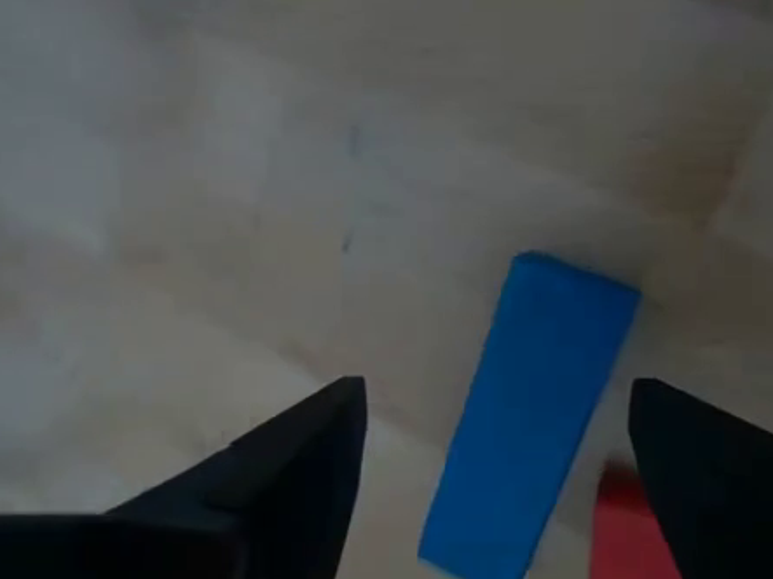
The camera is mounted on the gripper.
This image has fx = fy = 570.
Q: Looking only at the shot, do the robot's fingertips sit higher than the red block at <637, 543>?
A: Yes.
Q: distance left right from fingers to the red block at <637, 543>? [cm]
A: For the red block at <637, 543>: 3.4 cm right.
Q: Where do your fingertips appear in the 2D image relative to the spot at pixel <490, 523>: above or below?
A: The fingertips appear above the spot at pixel <490, 523> in the 2D image.
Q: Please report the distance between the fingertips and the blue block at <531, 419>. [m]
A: 0.030 m away.
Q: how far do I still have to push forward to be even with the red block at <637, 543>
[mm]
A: Around 8 mm to go.
